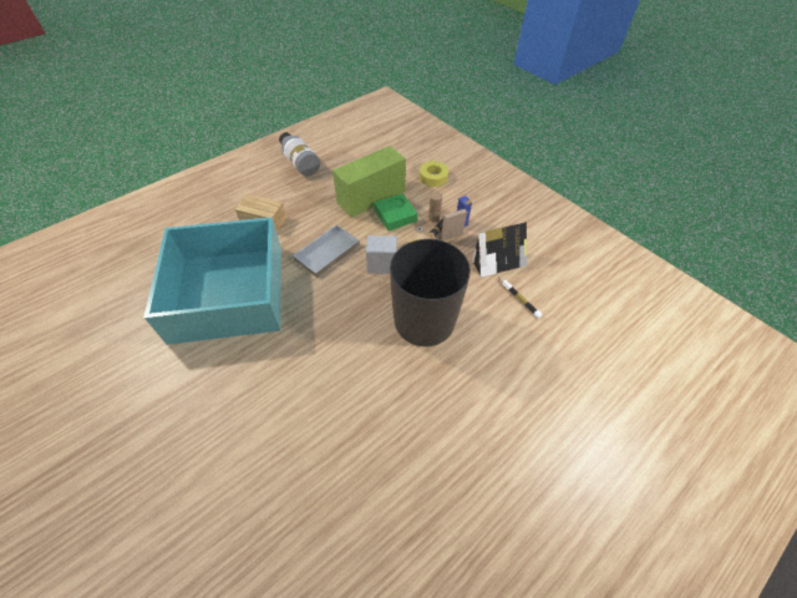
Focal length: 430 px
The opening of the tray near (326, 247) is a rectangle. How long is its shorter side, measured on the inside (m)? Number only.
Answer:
0.06
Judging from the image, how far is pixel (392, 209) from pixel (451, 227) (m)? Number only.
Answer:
0.12
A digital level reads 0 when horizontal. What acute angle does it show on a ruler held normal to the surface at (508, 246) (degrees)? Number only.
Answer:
28
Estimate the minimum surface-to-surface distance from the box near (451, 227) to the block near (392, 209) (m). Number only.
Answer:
0.06
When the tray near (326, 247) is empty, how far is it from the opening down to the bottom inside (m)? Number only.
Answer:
0.01
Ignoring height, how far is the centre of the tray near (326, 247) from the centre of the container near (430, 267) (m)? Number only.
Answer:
0.23
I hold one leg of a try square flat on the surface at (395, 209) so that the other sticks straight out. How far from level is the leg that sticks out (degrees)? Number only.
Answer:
84
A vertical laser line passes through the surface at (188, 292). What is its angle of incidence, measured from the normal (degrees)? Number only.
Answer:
0
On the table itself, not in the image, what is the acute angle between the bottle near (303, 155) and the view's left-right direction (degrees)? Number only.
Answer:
55
